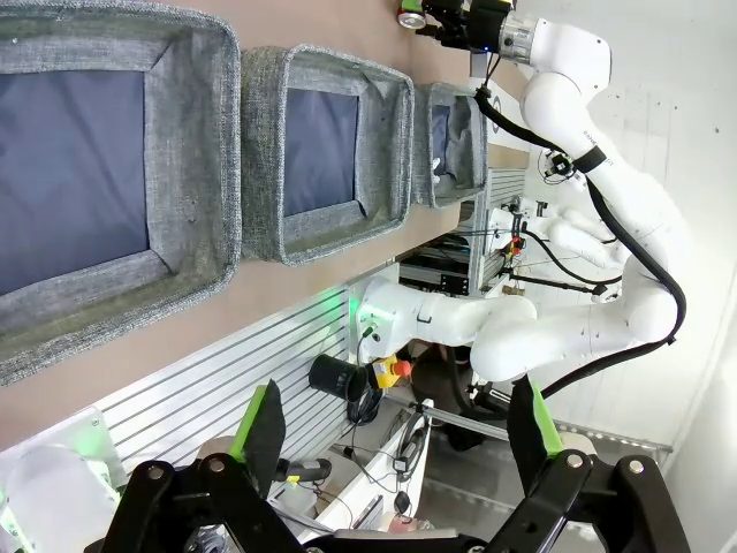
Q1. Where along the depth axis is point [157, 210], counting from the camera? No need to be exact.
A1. approximately 33 cm

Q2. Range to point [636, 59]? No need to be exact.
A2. approximately 243 cm

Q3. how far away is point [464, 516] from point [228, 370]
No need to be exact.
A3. approximately 273 cm

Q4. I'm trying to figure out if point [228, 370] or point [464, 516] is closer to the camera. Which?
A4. point [228, 370]

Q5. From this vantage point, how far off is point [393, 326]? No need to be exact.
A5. approximately 95 cm

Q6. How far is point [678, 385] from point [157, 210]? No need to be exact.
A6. approximately 396 cm

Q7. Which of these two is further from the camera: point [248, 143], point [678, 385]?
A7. point [678, 385]

